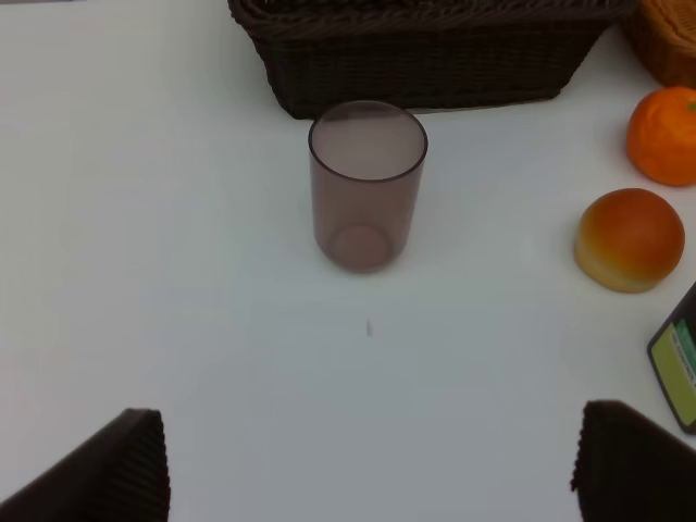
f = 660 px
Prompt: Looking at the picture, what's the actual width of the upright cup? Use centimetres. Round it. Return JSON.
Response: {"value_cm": 6}

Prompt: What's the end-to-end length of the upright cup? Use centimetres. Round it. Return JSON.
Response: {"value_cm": 11}

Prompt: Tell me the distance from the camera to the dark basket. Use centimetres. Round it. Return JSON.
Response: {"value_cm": 48}

